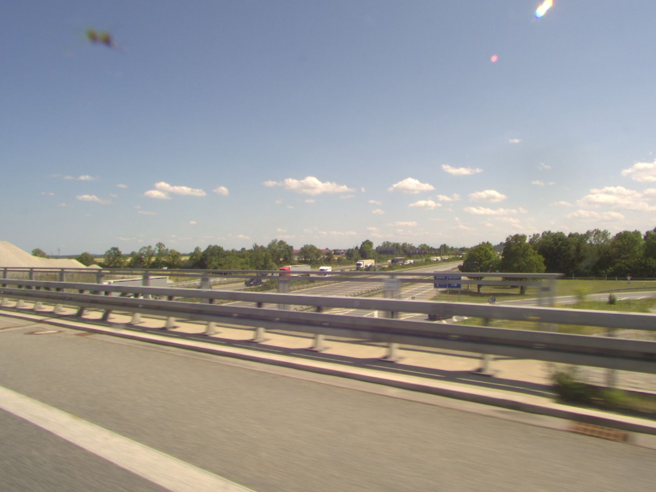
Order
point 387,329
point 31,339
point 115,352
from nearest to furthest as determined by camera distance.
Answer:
point 387,329
point 115,352
point 31,339

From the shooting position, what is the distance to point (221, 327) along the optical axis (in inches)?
363

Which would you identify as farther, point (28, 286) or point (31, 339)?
point (28, 286)

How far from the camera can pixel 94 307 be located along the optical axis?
10.8 metres

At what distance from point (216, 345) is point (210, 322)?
104 cm

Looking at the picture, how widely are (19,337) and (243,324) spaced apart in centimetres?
501

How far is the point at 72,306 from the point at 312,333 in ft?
33.2

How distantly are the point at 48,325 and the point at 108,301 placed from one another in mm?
1681

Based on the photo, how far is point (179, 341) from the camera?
814 cm

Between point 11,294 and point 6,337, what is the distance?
5.99 meters

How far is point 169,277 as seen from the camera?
440 inches

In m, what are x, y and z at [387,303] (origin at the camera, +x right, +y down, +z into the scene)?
(0.82, 0.77, 6.20)

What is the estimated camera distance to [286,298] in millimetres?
7334

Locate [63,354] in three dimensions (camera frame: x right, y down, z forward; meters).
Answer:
(-4.30, 1.71, 7.35)

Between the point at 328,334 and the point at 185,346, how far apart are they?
2.82 m

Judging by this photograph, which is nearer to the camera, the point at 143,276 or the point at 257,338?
the point at 257,338

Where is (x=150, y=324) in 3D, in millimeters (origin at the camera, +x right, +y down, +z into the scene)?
(-3940, 1668, 9959)

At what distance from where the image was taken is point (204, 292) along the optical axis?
865 cm

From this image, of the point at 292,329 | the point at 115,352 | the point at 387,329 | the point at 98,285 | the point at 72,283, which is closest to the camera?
the point at 387,329

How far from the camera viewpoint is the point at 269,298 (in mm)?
7582

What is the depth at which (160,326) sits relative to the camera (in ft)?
31.9

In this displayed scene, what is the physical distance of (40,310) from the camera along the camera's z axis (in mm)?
13051

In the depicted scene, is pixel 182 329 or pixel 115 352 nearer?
pixel 115 352
